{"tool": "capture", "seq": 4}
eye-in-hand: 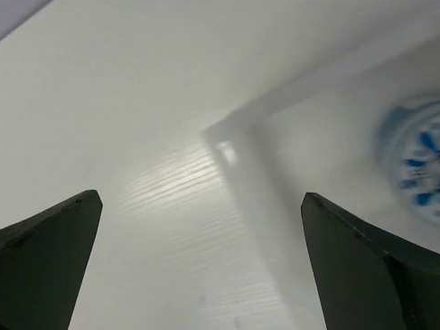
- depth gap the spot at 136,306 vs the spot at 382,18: 12.1 centimeters
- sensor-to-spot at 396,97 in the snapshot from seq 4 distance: 23.8 centimeters
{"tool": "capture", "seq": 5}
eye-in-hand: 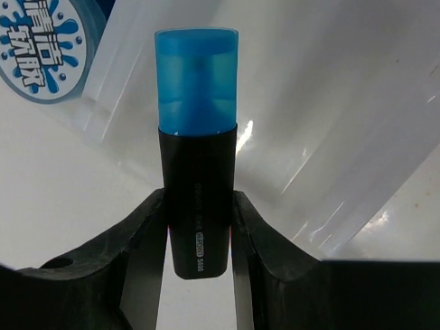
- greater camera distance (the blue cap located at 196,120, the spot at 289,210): The spot at 289,210
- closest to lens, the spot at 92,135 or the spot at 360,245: The spot at 92,135
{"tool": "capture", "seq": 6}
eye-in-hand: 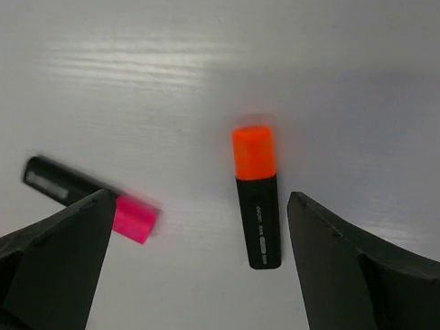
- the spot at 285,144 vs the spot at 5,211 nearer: The spot at 285,144
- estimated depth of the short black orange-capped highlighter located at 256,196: 23.8 centimeters
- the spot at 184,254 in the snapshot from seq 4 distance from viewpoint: 32.1 centimeters
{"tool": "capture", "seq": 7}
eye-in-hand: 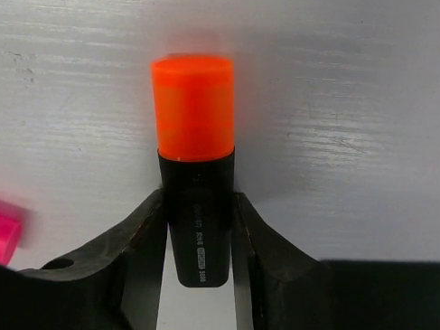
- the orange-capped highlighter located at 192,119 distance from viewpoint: 11.4 centimeters
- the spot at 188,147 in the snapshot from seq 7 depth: 11.9 centimeters
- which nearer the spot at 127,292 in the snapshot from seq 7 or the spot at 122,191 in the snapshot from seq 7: The spot at 127,292 in the snapshot from seq 7
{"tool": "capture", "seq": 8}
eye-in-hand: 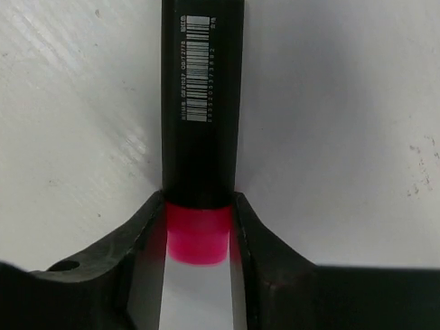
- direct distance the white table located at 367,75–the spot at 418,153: 4.1 centimeters
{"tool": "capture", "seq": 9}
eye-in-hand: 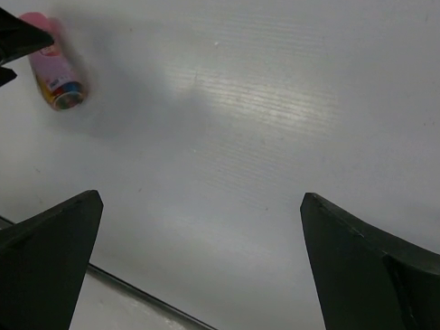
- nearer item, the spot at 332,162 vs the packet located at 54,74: The spot at 332,162
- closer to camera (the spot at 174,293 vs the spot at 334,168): The spot at 334,168
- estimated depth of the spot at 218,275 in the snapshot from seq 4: 31.5 centimeters
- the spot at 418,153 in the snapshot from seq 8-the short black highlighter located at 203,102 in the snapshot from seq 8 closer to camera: The short black highlighter located at 203,102 in the snapshot from seq 8
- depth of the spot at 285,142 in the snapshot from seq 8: 13.2 centimeters
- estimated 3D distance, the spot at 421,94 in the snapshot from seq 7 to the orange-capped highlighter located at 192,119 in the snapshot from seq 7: 8.3 centimeters
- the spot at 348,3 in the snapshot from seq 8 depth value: 10.6 centimeters
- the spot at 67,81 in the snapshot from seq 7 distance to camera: 12.1 centimeters
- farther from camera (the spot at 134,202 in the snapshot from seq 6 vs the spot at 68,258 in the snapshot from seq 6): The spot at 134,202 in the snapshot from seq 6
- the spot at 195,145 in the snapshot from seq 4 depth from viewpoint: 29.3 centimeters
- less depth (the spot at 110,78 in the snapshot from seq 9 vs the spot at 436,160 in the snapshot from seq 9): The spot at 436,160 in the snapshot from seq 9
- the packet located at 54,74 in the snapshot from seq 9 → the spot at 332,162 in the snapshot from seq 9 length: 30.5 centimeters
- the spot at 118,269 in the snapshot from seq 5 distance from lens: 7.9 centimeters
